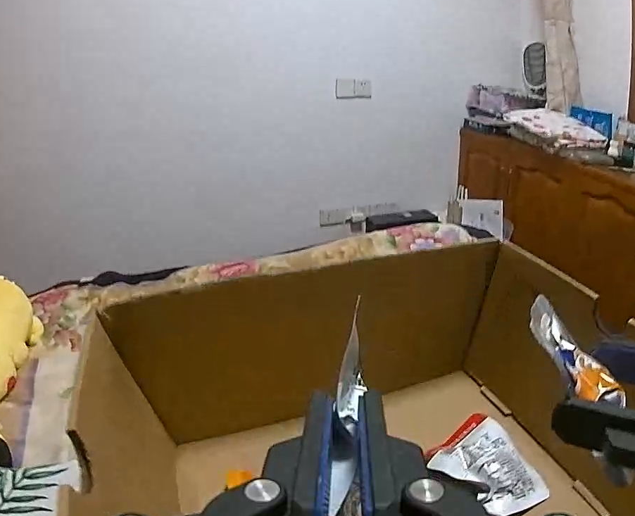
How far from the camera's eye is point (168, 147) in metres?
1.716

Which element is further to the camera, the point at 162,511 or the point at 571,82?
the point at 571,82

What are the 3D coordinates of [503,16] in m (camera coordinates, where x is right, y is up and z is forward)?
(0.950, 1.313, 1.895)

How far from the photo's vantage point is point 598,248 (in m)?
1.361

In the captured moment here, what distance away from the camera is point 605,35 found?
4.786 ft

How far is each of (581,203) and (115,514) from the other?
5.588 ft

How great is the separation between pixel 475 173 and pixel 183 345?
6.757 feet

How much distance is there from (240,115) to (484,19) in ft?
4.407

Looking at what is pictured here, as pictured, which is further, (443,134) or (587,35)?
(443,134)

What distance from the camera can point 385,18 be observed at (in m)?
1.767

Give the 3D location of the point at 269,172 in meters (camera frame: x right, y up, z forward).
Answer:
(-0.215, 0.382, 1.911)

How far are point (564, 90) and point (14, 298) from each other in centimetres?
217.0

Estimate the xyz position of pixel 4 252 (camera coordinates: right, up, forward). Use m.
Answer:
(-1.438, 0.059, 1.606)

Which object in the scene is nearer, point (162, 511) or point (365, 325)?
point (162, 511)

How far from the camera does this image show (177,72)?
5.266ft

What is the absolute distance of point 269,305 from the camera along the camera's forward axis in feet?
0.922

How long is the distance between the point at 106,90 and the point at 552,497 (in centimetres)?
186.2

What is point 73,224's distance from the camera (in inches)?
66.53

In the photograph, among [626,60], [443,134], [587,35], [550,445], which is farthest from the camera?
[443,134]

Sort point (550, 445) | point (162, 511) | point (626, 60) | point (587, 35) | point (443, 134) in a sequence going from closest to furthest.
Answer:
point (162, 511) → point (550, 445) → point (626, 60) → point (587, 35) → point (443, 134)

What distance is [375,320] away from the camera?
313 millimetres

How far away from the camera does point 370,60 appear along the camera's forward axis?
1832 millimetres

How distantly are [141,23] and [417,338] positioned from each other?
171.9cm
